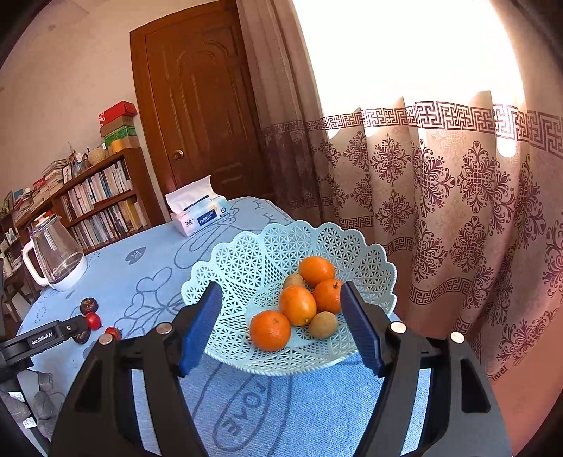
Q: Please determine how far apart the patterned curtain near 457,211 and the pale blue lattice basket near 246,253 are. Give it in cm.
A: 40.9
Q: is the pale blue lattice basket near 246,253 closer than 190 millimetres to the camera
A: no
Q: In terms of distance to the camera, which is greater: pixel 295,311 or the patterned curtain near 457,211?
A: patterned curtain near 457,211
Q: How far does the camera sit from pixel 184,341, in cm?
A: 6.8
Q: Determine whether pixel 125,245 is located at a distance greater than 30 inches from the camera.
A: no
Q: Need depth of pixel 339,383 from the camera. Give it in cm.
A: 14.1
